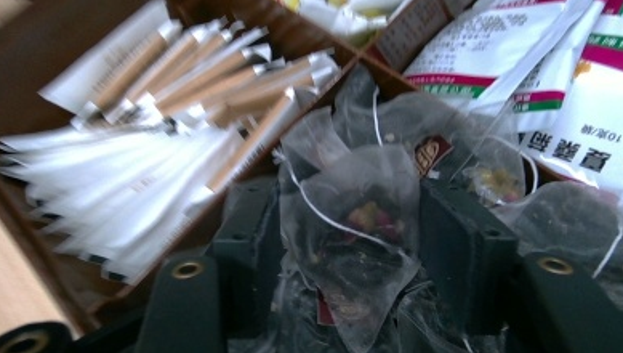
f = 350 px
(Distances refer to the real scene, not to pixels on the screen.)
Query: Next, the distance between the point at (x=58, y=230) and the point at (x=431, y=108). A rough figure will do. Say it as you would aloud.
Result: thirteen centimetres
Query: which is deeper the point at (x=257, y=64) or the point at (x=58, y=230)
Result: the point at (x=257, y=64)
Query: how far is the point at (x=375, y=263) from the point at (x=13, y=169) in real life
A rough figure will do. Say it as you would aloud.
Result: fourteen centimetres
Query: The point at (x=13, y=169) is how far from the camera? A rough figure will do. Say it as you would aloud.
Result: thirteen centimetres
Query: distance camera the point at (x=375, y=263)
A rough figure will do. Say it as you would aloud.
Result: nine centimetres
